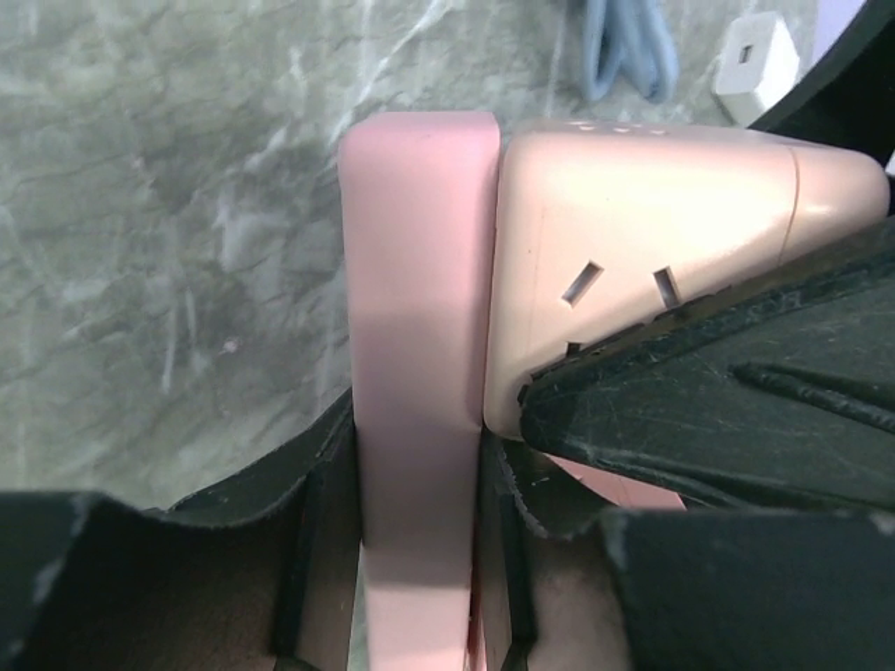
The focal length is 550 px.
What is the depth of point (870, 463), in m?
0.080
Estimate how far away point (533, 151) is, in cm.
8.2
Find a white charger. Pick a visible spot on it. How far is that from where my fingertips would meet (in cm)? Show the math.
Where the fingertips would meet: at (423, 404), depth ≈ 14.9 cm
White charger: at (755, 63), depth ≈ 35.5 cm
Forward = object depth - fingertip depth = 35.5 - 14.9 = 20.6 cm
Right of the fingertips ≈ 20.9 cm
Down from the fingertips ≈ -19.8 cm
Distance = sqrt(forward^2 + right^2 + down^2) = sqrt(20.6^2 + 20.9^2 + (-19.8)^2) = 35.4 cm
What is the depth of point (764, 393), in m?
0.081
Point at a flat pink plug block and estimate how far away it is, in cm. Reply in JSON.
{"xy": [421, 322], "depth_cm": 9.8}
